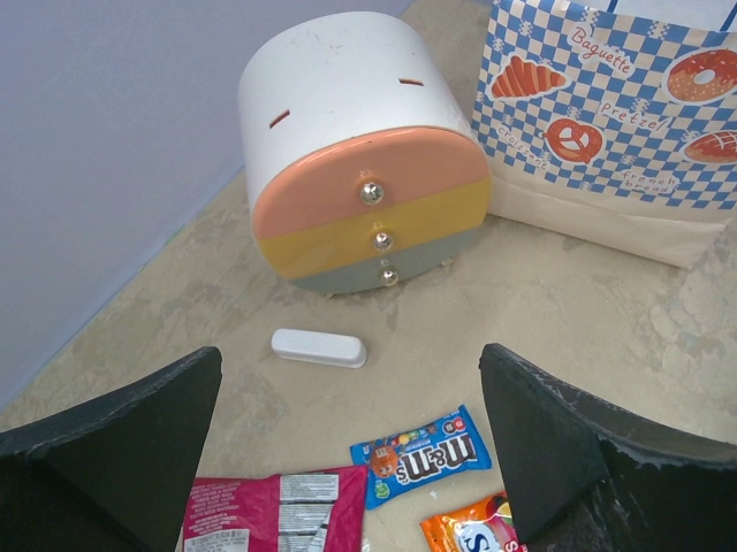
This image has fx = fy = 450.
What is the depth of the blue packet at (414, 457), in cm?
45.8
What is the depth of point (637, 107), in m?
0.367
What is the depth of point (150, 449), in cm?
9.9
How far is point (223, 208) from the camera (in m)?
0.648
